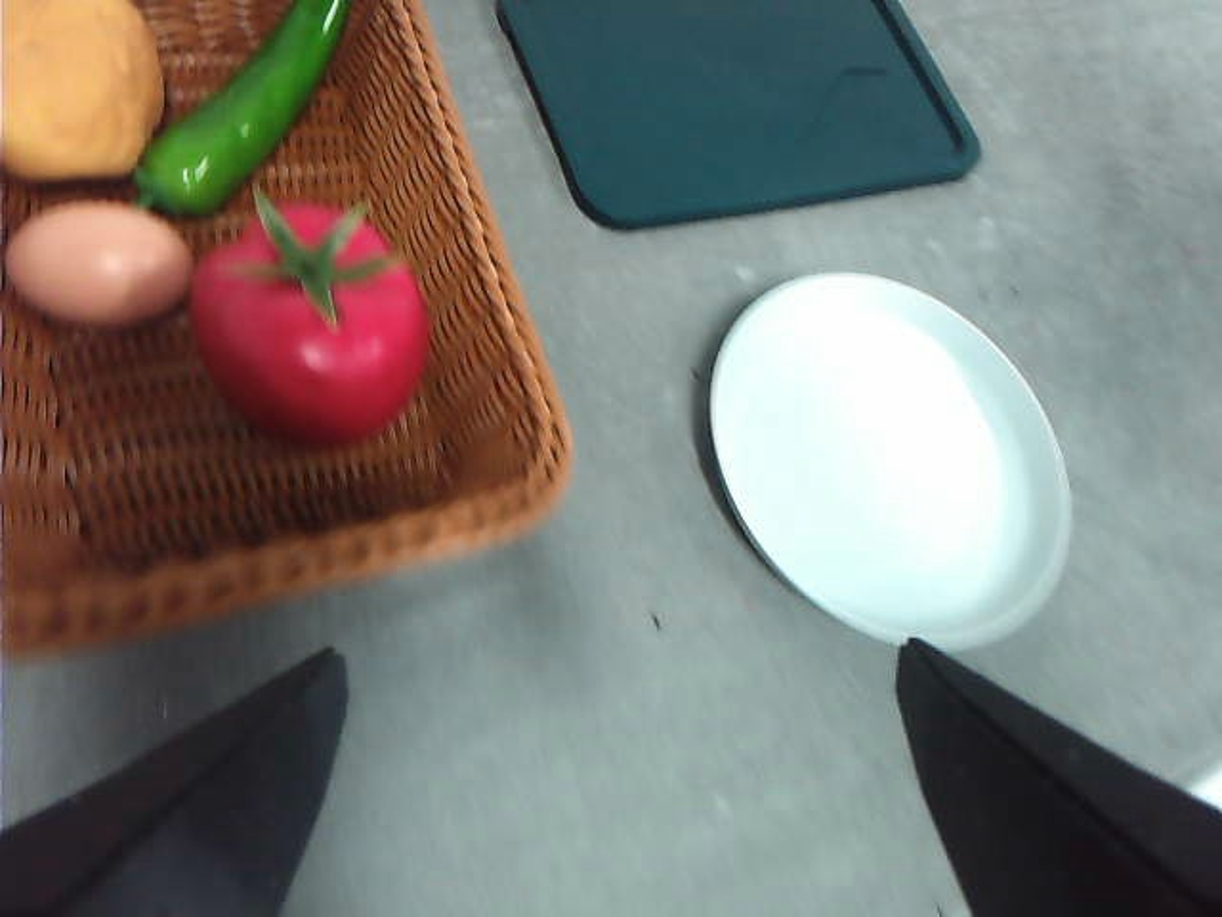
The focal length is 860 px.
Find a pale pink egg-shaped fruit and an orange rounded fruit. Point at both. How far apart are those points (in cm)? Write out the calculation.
Pale pink egg-shaped fruit: at (96, 260), depth ≈ 30.0 cm
Orange rounded fruit: at (73, 81), depth ≈ 30.6 cm
Offset in the image plane ≈ 6.7 cm
Depth offset = 30.6 − 30.0 = 0.6 cm
Total distance = √(offset in the image plane² + depth offset²) = √(6.7² + 0.6²) = 6.7 cm
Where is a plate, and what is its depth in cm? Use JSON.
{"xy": [890, 459], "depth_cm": 42.6}
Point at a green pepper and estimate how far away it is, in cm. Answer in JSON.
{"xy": [249, 111], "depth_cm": 35.0}
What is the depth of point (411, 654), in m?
0.327
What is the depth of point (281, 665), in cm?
31.2
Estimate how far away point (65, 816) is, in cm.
8.0
